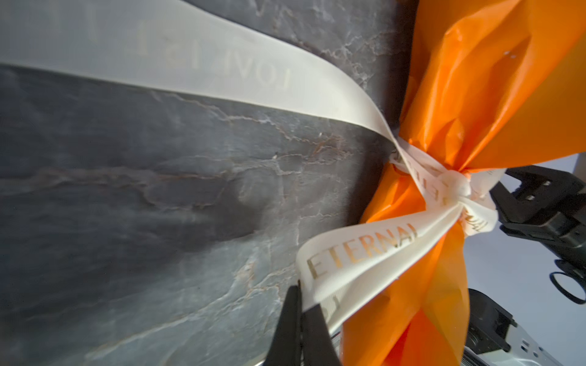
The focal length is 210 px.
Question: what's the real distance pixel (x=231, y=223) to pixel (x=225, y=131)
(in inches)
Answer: approx. 1.7 in

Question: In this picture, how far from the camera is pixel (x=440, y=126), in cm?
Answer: approx. 14.1 cm

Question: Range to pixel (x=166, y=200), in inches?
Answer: approx. 3.2 in

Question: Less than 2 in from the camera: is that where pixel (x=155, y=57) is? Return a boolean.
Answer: false

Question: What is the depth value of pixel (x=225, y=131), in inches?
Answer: approx. 3.5 in

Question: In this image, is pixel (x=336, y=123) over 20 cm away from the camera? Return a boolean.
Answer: false

